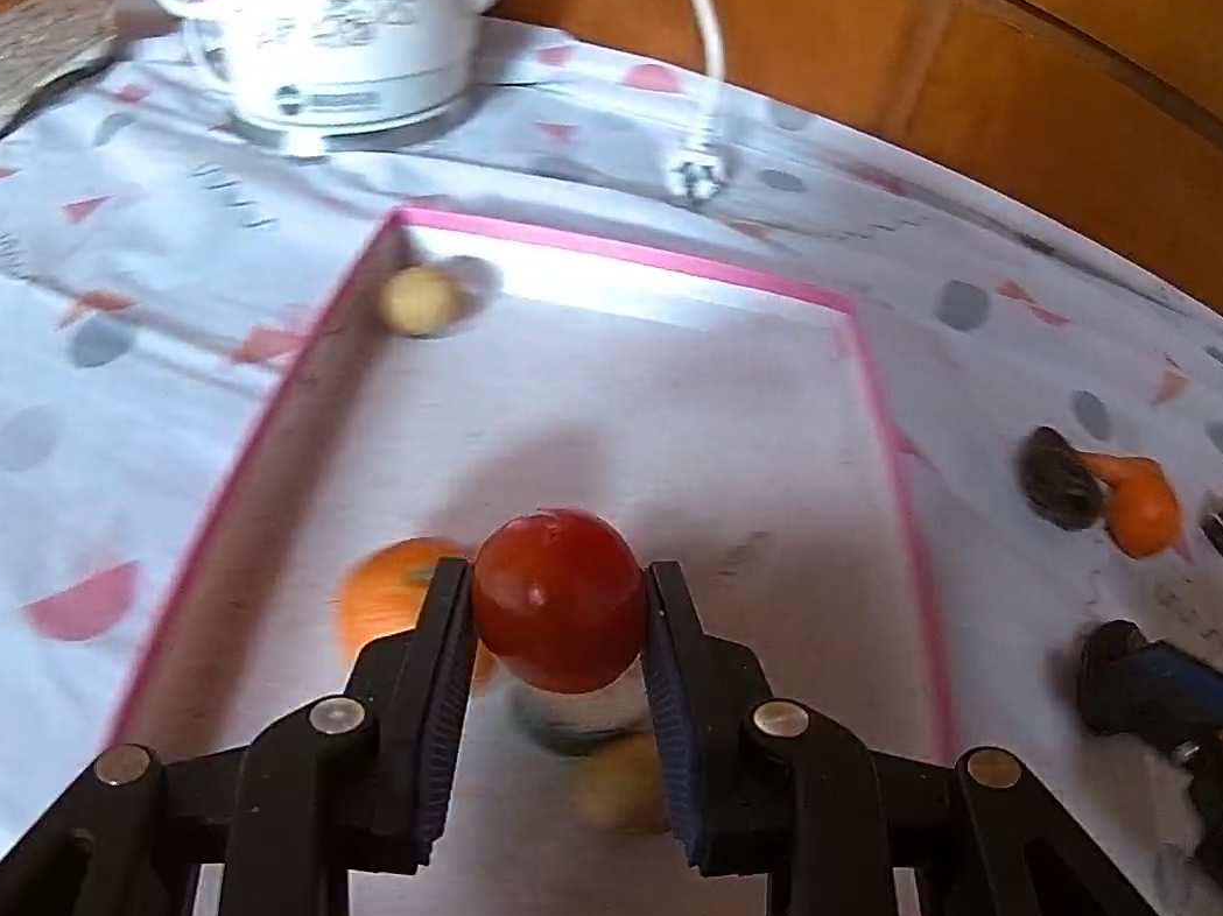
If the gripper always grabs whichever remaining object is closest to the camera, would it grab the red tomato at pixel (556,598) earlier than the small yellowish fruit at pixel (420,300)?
yes

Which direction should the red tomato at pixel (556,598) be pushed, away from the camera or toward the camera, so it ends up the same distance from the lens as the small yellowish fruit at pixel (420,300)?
away from the camera

